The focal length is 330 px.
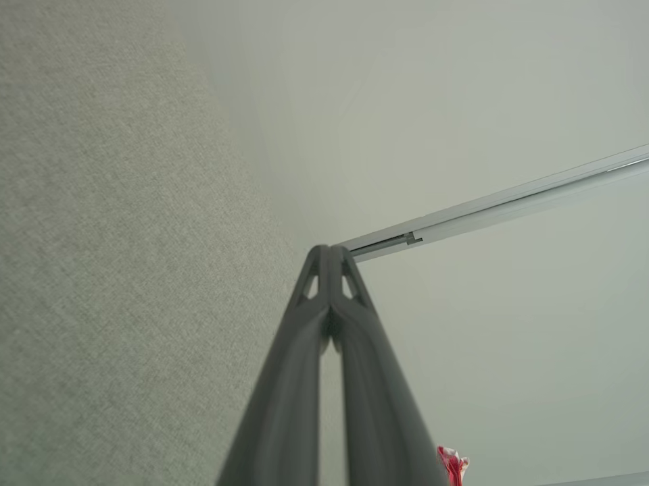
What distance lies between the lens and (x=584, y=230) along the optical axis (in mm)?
592

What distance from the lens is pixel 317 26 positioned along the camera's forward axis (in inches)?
21.16

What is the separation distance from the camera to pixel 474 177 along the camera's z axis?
0.62 metres

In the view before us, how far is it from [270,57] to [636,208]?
70.9 centimetres

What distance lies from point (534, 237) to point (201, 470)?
2.146ft

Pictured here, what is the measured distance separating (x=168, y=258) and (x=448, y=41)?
548 mm

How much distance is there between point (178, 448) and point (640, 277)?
2.612 ft

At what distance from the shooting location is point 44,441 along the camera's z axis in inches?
5.34

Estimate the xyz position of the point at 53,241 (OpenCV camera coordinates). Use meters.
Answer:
(-0.128, -0.001, 0.159)

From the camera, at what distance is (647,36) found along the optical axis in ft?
1.50

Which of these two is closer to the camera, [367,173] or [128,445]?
[128,445]

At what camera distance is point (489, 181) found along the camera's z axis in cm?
61.6

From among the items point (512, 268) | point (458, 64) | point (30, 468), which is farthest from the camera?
point (512, 268)

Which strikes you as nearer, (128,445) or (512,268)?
(128,445)

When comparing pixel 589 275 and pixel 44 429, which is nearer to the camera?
pixel 44 429

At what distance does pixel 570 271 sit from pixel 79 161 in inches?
30.09

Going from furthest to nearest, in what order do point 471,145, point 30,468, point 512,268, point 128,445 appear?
point 512,268
point 471,145
point 128,445
point 30,468

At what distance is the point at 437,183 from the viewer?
639 mm

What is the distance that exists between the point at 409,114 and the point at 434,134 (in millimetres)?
60

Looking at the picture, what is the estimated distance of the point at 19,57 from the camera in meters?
0.17

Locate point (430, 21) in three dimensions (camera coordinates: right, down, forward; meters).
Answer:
(0.171, -0.358, 0.509)

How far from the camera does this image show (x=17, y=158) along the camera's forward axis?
153 millimetres

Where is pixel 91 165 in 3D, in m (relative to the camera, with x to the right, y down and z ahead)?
(-0.131, -0.044, 0.188)
